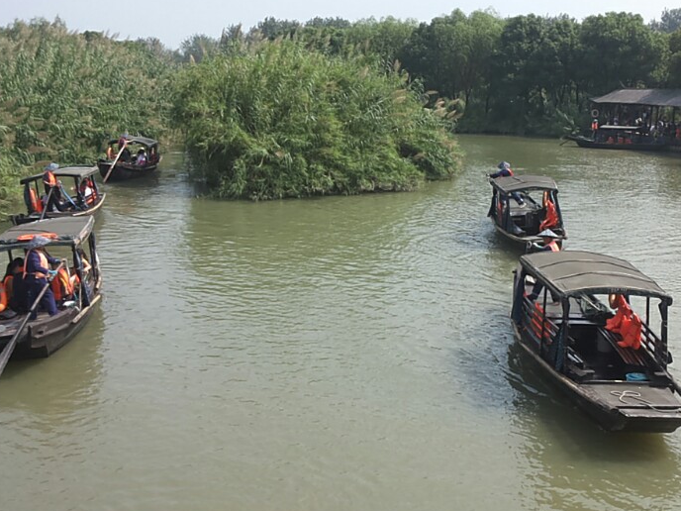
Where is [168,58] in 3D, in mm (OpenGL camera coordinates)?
(-12834, 14772, -55699)

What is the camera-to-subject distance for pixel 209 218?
22112 mm

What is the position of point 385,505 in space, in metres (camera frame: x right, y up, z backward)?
(0.49, -2.69, -7.83)

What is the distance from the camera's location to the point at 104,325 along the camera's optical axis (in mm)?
13135

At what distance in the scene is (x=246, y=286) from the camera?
15275 millimetres

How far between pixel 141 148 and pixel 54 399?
84.3 ft

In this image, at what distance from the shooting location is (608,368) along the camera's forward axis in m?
9.85

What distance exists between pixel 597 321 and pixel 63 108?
24.3 meters

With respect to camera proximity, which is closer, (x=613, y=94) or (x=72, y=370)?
(x=72, y=370)

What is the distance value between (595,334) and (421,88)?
75.0 feet

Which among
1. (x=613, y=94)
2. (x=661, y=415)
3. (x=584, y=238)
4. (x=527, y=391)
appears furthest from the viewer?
(x=613, y=94)

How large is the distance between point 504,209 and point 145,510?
1308 cm

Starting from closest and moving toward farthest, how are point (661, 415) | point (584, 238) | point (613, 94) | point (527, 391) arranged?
point (661, 415)
point (527, 391)
point (584, 238)
point (613, 94)

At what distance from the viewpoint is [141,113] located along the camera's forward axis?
36.3m

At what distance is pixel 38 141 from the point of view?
27.6m

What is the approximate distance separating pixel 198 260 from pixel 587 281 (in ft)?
33.2

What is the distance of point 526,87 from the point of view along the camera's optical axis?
58470 millimetres

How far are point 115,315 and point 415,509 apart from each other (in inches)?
308

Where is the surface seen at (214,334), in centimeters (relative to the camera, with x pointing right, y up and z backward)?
(-214, -134, -1261)

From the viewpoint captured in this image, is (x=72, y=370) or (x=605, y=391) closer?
(x=605, y=391)

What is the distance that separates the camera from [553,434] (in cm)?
909

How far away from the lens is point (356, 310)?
45.0 ft
